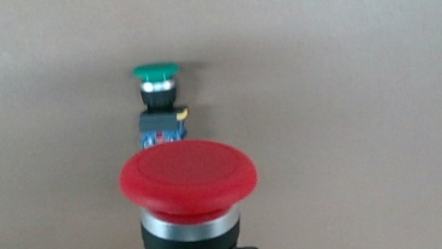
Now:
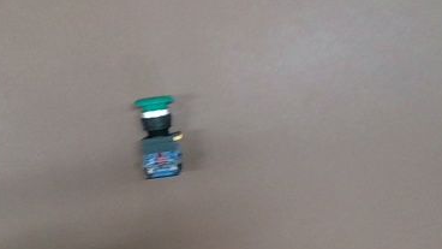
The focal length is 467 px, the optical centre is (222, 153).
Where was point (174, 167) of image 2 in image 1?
hidden
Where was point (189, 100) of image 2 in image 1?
[198, 69]
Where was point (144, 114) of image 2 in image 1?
[144, 87]
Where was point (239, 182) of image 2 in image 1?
hidden
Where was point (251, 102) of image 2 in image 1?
[273, 78]
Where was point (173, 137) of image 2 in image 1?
[176, 115]
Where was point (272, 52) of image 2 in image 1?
[303, 18]
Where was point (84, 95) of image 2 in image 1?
[79, 55]
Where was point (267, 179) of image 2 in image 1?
[283, 170]
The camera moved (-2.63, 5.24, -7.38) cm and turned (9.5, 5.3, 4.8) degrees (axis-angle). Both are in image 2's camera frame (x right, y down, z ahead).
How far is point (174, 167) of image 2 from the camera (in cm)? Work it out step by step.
Match in image 1: hidden, so can't triangulate
Estimated depth ≈ 45.2 cm
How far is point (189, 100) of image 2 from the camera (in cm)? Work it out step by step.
Match in image 1: (198, 69)
Lens distortion: small
Corrected for the turn = (198, 69) rotated by (-9.5, -5.3, -4.8) degrees = (151, 151)
Shift in y = 151 - 100 = 51 px
Pixels from centre = 151 - 153 = -2 px
Depth = (focal length * move down - pixels from centre * move ahead) / shift = (467 * 5.24 - (-2) * (-7.38)) / 51 = (2447.08 - 14.76) / 51 = 2432.32 / 51 = 47.7 cm
